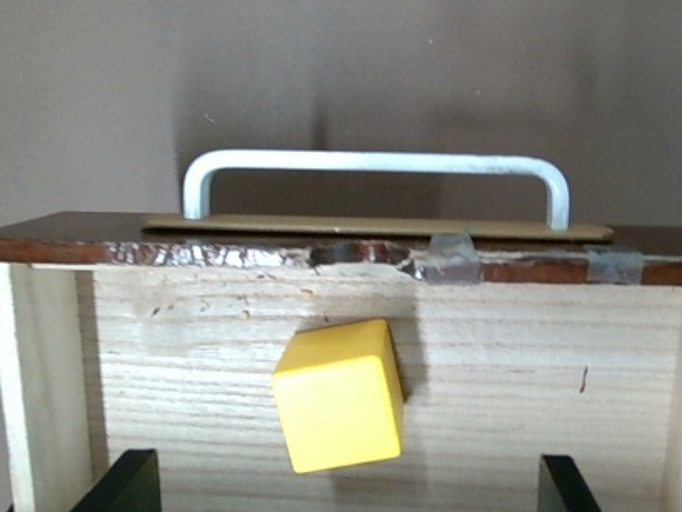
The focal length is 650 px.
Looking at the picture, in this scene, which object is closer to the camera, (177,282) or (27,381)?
(27,381)

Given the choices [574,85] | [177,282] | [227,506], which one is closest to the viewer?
[177,282]

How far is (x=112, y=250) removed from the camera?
0.847ft

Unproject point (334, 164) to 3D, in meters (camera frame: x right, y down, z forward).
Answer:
(-0.002, -0.039, 0.276)

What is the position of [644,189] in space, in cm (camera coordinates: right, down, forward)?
(19.8, -4.3, 40.3)

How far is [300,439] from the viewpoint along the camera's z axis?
0.950 ft

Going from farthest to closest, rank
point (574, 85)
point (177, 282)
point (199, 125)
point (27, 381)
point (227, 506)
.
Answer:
point (199, 125)
point (574, 85)
point (227, 506)
point (177, 282)
point (27, 381)

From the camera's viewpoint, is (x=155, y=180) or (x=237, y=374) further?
(x=155, y=180)

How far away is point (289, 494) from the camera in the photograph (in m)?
0.356

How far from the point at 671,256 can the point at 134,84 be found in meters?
0.343

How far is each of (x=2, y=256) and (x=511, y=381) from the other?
0.778 feet

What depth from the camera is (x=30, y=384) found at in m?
0.308

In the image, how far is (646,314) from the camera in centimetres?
30.6

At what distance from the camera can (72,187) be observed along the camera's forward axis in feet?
1.486

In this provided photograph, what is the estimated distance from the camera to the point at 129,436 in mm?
357

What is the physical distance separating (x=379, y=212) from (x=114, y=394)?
7.62 inches

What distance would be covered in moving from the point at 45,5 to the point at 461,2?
26.4 cm

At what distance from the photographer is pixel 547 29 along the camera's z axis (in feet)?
1.261

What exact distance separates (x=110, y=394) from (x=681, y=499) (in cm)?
29.5

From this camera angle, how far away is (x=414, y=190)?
42.4 centimetres

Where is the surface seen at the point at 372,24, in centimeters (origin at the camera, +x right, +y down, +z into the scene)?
(2.0, -14.5, 39.8)

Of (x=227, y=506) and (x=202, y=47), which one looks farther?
(x=202, y=47)

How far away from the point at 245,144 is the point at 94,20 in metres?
0.122
